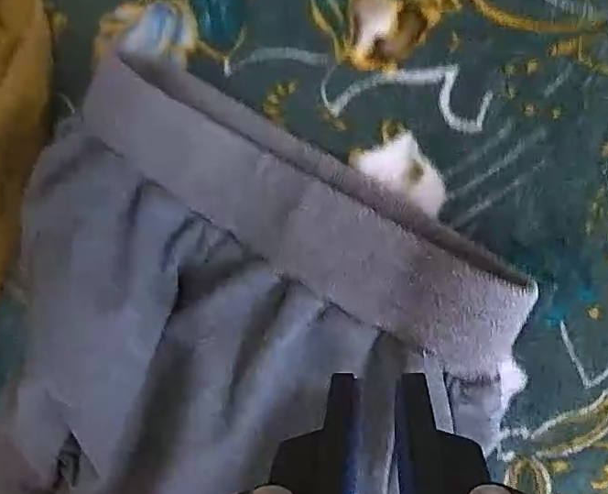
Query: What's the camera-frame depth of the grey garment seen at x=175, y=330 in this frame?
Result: about 0.263 meters
